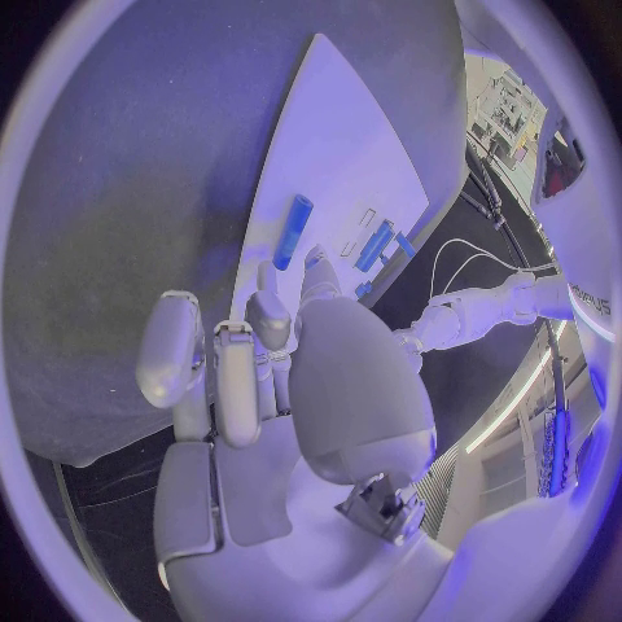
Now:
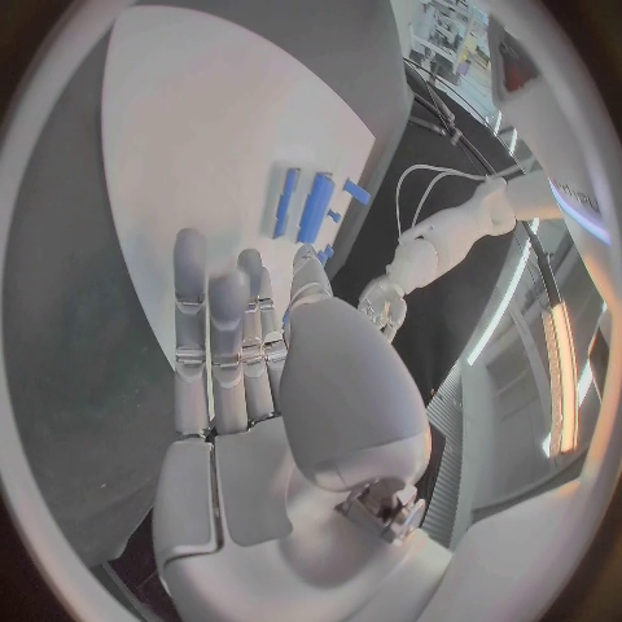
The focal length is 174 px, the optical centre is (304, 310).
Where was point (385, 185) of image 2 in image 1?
[426, 248]
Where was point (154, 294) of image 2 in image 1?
[255, 250]
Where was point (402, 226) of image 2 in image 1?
[434, 290]
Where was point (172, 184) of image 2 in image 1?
[303, 182]
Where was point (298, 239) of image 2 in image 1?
[355, 264]
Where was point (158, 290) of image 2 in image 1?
[259, 248]
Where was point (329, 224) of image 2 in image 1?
[378, 264]
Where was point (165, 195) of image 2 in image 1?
[296, 185]
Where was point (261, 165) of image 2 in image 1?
[351, 197]
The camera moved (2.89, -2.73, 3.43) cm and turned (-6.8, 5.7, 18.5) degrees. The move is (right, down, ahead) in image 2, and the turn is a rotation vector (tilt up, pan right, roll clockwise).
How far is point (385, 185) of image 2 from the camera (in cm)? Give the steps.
Match in image 1: (426, 248)
Lens distortion: too large to triangulate
Depth by eye ≈ 61.4 cm
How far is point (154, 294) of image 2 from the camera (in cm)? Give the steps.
Match in image 1: (255, 250)
Lens distortion: too large to triangulate
Depth by eye ≈ 8.2 cm
